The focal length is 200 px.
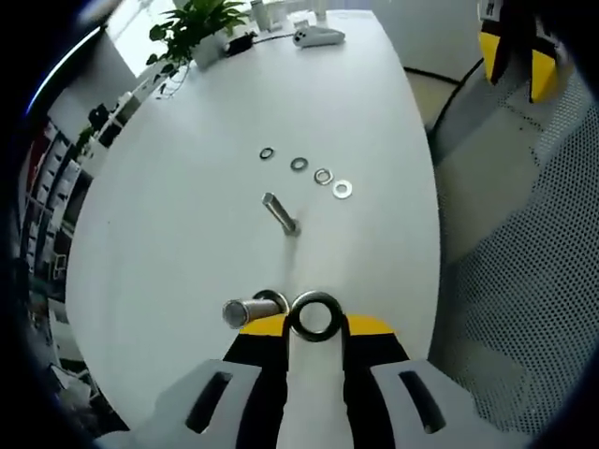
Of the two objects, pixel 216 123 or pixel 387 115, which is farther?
pixel 216 123

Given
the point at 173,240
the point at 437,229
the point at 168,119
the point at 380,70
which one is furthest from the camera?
the point at 168,119

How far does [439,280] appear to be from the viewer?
0.474 feet

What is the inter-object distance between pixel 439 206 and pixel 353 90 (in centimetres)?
21.9

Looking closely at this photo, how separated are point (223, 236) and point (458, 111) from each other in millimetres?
302

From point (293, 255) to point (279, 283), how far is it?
28mm

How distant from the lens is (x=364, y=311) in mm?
148

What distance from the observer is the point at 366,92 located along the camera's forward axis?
24.6cm

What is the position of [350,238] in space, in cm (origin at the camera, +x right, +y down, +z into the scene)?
(3.4, 0.9, 17.2)

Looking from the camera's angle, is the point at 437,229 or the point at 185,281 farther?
the point at 185,281

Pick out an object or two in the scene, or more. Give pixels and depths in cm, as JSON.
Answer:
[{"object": "threaded stud", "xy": [247, 310], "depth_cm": 10.1}, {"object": "washer", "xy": [314, 316], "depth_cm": 15.3}]

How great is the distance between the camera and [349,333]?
8.5cm

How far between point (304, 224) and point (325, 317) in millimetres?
85

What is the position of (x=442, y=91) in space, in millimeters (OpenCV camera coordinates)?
(1279, -1335, 1264)

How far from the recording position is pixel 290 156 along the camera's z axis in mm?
218

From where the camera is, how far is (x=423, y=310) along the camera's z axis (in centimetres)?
13.8

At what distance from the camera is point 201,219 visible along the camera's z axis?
0.686 ft

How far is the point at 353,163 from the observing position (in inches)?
7.87
